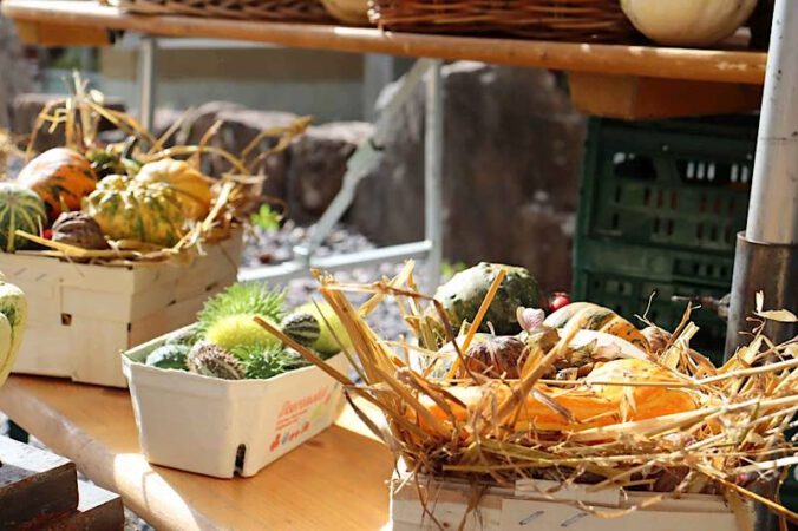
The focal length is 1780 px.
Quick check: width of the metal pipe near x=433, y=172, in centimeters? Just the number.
2.5
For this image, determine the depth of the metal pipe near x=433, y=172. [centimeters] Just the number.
274.0
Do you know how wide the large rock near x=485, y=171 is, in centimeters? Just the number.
57.1
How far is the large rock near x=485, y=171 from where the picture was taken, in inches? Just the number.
167.3
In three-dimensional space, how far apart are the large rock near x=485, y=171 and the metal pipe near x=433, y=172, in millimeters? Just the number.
1519
